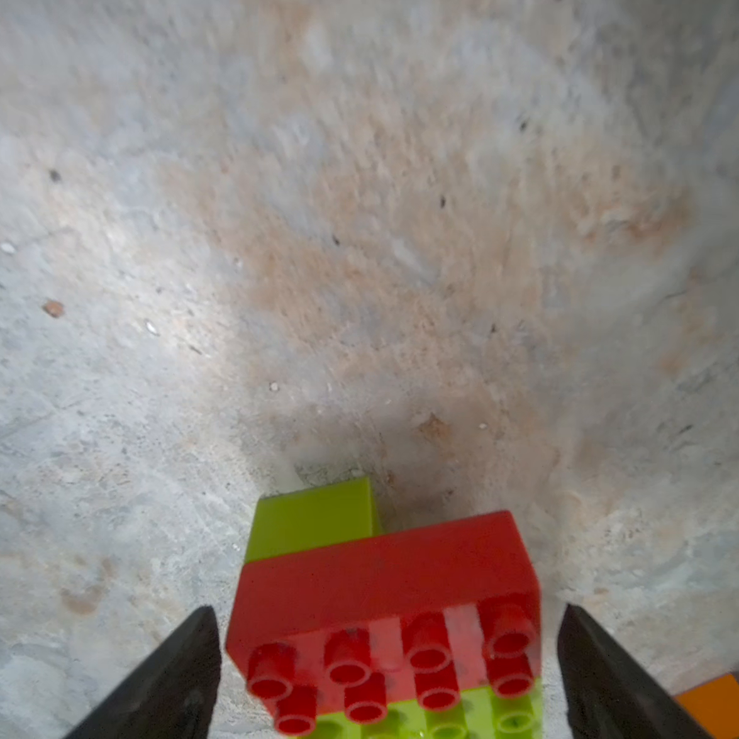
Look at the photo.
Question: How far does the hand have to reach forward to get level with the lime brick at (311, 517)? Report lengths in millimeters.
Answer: 18 millimeters in the pointing direction.

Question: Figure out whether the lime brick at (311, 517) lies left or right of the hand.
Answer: Looks like left.

